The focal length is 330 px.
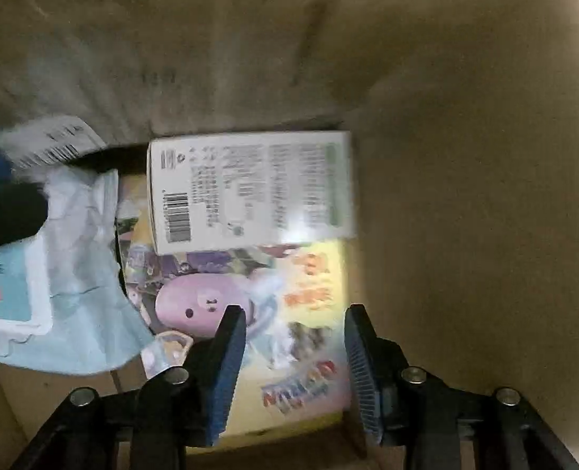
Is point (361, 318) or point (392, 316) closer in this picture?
point (361, 318)

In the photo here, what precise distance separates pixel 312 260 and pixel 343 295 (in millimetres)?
30

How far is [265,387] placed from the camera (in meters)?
0.19

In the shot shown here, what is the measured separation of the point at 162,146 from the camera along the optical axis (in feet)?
0.45

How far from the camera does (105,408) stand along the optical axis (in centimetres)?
6.6

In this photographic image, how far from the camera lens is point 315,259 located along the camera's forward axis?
0.18 m

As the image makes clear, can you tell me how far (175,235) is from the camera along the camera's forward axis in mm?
144

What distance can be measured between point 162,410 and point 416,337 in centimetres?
10.8

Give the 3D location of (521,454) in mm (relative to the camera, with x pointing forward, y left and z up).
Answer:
(45, -51, -49)

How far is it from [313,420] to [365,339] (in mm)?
143

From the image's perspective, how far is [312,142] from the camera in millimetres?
152

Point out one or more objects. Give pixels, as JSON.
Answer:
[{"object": "open cardboard box", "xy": [476, 199]}, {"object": "pale blue wipes pack", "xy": [0, 294]}, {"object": "colourful toy box", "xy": [307, 294]}, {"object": "barcode", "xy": [177, 217]}]

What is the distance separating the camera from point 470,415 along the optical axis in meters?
0.07

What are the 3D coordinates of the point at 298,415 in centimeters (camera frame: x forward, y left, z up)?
(19.6, -0.6, -12.2)

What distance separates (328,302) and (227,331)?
9.9 cm

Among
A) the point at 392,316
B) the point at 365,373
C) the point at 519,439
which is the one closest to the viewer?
the point at 519,439

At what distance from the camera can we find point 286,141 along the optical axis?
0.15 meters
